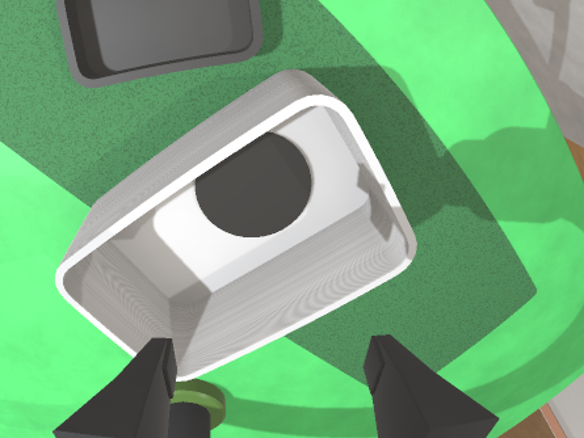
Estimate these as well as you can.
(1) Can you see whether the tray seen at (160, 15) or the bin seen at (221, 269) is farther from the camera?
Solution: The bin.
(2) Tell me the distance from the viewpoint to the surface at (337, 26). Roughly is fine.
Solution: 26 centimeters.
(3) please estimate depth for the coaster seen at (256, 188)
Roughly is fine.
Solution: 30 centimeters.
(4) In the actual world, the bin seen at (221, 269) is how far from the coaster seen at (256, 188)? Roughly is fine.
Solution: 8 centimeters.
